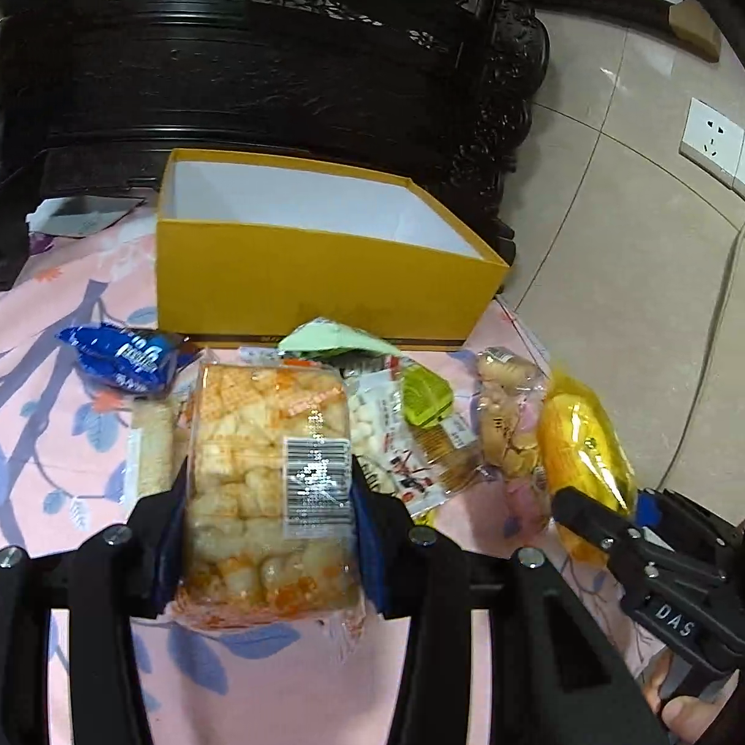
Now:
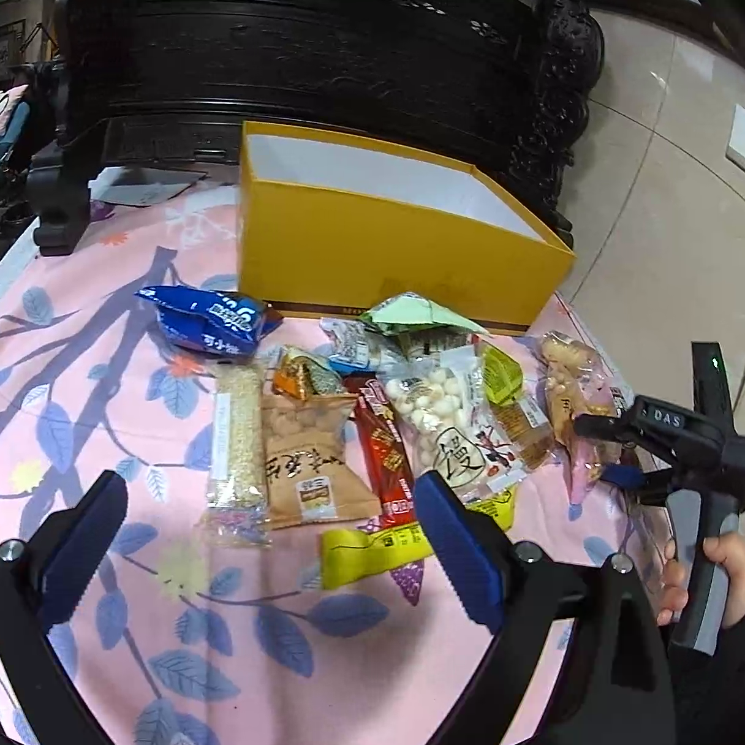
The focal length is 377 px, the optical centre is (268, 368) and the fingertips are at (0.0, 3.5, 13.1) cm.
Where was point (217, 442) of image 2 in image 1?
[128, 476]
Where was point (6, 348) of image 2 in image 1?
out of view
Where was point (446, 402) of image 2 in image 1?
[358, 430]
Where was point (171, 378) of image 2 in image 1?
[94, 413]
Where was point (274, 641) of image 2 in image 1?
[188, 660]
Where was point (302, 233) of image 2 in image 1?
[210, 268]
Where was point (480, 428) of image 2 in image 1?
[395, 454]
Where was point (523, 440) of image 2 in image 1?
[447, 461]
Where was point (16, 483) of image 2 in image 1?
out of view
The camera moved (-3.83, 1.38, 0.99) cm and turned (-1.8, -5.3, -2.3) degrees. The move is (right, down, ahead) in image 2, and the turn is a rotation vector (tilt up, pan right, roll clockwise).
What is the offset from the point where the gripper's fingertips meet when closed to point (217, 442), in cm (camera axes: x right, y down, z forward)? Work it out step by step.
Match in image 1: (128, 476)
Lens distortion: too large to triangulate
Estimated depth ≈ 21.0 cm
Right of the camera = (x - centre x) · depth / focal length = (217 - 268) · 21.0 / 377 = -2.8 cm
Down from the camera = (y - centre y) · depth / focal length = (442 - 368) · 21.0 / 377 = 4.1 cm
Offset = (right, down, depth) - fingertips = (-2.8, 4.1, 21.0) - (0.0, 3.5, 13.1) = (-2.8, 0.6, 7.9) cm
Would the fingertips close on that exact spot? no
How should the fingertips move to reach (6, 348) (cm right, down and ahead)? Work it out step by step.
Match in image 1: out of view, so can't triangulate
Estimated depth ≈ 25.2 cm
Right of the camera ≈ -21.2 cm
Down from the camera ≈ -1.6 cm
Offset = (right, down, depth) - fingertips = (-21.2, -1.6, 25.2) - (0.0, 3.5, 13.1) = (-21.2, -5.1, 12.1) cm
Would the fingertips close on that exact spot? no
